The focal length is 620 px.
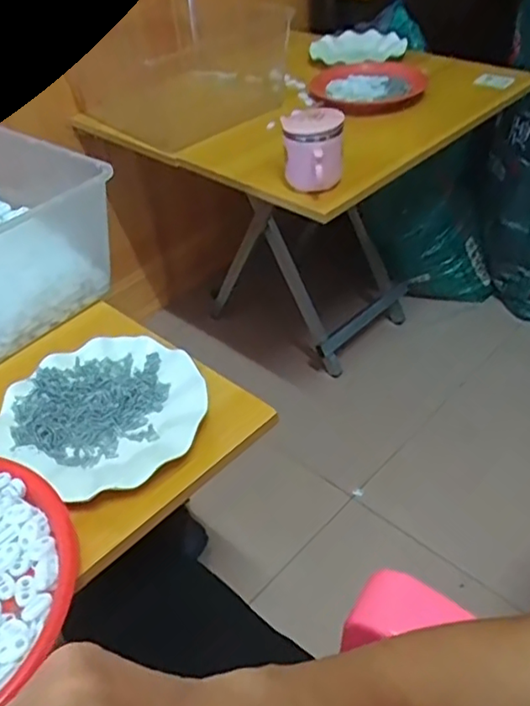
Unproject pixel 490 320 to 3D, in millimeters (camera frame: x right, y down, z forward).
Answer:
(444, -64, 1247)

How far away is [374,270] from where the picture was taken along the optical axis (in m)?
1.294

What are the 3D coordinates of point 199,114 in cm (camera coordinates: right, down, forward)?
(-11.1, -40.2, 106.9)

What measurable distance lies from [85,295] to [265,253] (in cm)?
55.9

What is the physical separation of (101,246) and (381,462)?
26.19 inches

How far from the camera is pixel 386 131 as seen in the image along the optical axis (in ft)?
4.143

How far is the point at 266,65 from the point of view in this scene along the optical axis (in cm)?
112.6

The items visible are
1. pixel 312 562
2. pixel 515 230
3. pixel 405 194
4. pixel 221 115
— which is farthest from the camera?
pixel 405 194

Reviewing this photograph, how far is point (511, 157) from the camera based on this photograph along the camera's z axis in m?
1.198

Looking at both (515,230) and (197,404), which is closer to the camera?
(197,404)

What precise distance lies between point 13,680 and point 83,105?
100.2 centimetres

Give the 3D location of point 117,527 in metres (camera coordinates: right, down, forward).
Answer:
(-0.112, 0.133, 0.467)

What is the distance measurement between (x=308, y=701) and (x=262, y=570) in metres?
0.750

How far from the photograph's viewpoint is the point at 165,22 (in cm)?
114.7

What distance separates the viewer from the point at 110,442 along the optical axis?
524 millimetres

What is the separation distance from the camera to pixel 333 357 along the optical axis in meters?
1.228

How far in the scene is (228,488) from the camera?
1002 mm

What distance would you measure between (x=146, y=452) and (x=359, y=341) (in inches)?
33.48

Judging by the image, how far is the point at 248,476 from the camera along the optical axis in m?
1.007

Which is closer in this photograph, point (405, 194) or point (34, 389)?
point (34, 389)

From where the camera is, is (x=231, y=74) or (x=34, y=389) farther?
(x=231, y=74)

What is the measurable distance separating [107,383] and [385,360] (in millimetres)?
830

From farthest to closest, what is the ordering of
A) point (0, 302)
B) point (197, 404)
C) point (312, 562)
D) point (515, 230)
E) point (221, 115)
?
point (515, 230), point (221, 115), point (312, 562), point (0, 302), point (197, 404)
